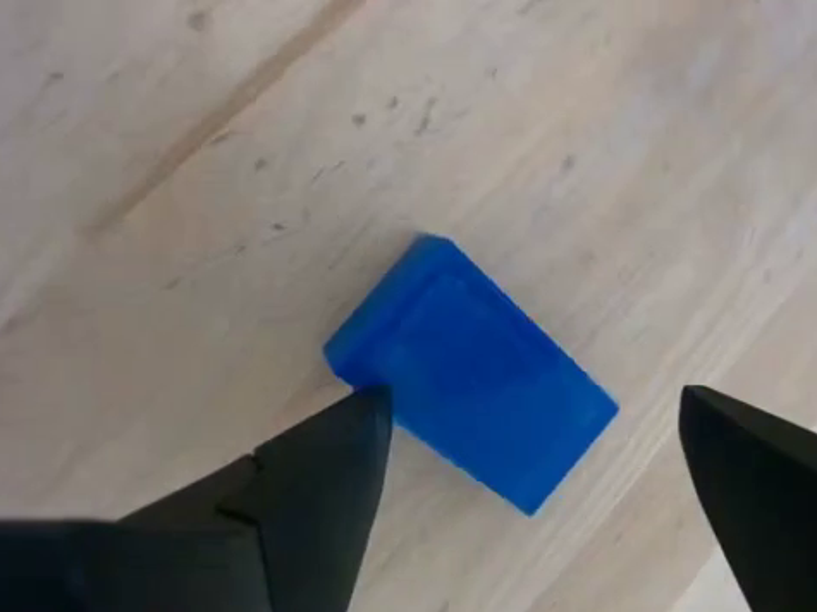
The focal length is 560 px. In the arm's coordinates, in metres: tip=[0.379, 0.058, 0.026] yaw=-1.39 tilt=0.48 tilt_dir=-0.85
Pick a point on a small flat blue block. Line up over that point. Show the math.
Small flat blue block: at (475, 373)
Where the gripper would land: (500, 392)
Offset right in the picture ≈ -0.006 m
Offset up in the picture ≈ 0.005 m
Picture right, in the arm's axes = (cos(yaw), sin(yaw)) = (cos(-1.39), sin(-1.39)) = (0.180, -0.984)
Picture up, in the arm's axes = (-sin(yaw), cos(yaw)) = (0.984, 0.180)
Move = offset right * picture right + offset up * picture up = -0.006 * (0.180, -0.984) + 0.005 * (0.984, 0.180) = (0.004, 0.007) m
Goal = tip + move = (0.379, 0.058) + (0.004, 0.007) = (0.383, 0.065) m
Length of the move = sqrt(0.004^2 + 0.007^2) = 0.008 m
Lined up before the move (within 0.02 m)? 0.008 < 0.02, so yes
